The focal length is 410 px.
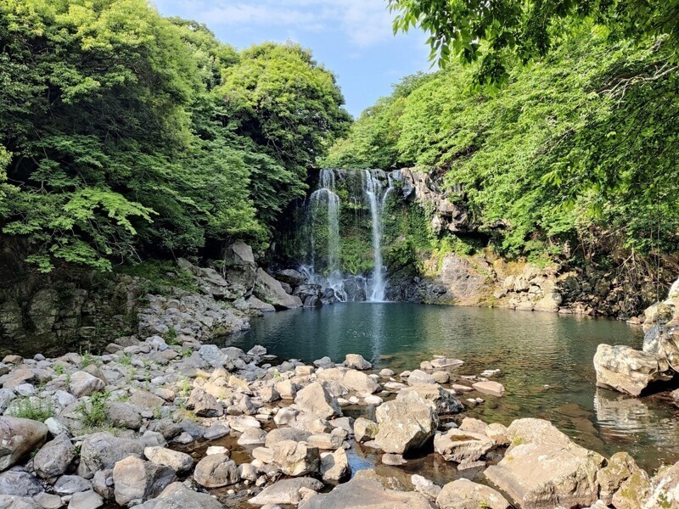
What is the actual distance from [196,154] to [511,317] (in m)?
19.5

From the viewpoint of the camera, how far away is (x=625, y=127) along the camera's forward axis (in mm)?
5391

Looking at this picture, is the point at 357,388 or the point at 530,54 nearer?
the point at 530,54

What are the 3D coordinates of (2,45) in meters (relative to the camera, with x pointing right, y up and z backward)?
(-9.46, 5.88, -11.52)

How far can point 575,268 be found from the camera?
1041 inches

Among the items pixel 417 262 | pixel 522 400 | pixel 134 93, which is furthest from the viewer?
pixel 417 262

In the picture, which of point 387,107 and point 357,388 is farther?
point 387,107

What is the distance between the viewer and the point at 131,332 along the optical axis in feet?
46.0

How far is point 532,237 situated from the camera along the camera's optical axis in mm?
29297

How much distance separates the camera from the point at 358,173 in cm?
3591

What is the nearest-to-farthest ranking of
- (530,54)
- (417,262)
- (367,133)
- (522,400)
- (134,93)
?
(530,54) < (522,400) < (134,93) < (417,262) < (367,133)

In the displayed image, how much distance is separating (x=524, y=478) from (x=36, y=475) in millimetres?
6345

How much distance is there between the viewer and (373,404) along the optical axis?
29.7 feet

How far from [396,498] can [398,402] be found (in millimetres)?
2584

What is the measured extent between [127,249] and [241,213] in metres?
9.01

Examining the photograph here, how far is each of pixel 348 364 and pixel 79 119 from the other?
1162cm

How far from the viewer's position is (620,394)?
9.23 meters

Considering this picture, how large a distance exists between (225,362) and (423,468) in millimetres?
7372

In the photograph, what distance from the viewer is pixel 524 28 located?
3889 millimetres

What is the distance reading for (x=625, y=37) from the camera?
14.3 feet

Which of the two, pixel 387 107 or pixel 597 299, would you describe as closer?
pixel 597 299

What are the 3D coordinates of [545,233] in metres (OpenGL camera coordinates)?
(13.98, 1.41, -27.86)

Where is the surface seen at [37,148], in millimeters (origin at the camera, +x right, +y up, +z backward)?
(-9163, 3235, -12453)
